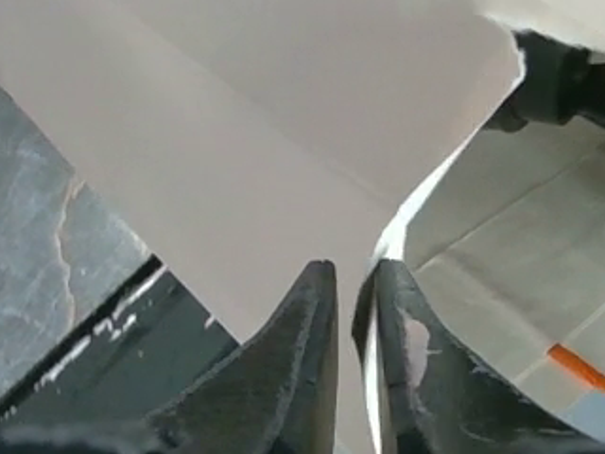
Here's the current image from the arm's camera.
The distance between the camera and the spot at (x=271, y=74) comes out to 0.150 metres.
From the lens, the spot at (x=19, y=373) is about 0.360 metres away.
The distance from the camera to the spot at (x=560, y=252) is 0.231 metres.
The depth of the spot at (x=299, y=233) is 0.162 metres.
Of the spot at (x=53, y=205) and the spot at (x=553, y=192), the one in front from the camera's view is the spot at (x=553, y=192).
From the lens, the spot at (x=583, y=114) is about 0.242 metres away.
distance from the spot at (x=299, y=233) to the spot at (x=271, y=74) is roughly 0.032 metres
